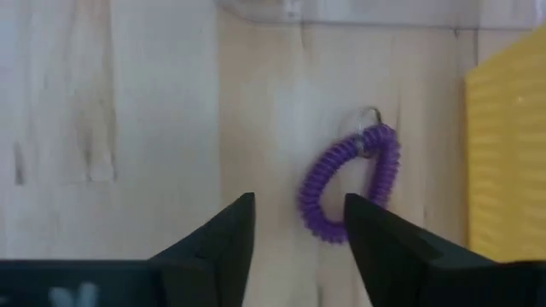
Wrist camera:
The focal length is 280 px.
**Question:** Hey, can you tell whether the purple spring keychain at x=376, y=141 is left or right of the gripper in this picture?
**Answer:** right

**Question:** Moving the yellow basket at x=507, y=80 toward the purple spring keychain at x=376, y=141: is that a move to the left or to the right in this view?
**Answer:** left

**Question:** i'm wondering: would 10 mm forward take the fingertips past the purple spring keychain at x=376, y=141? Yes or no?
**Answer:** no

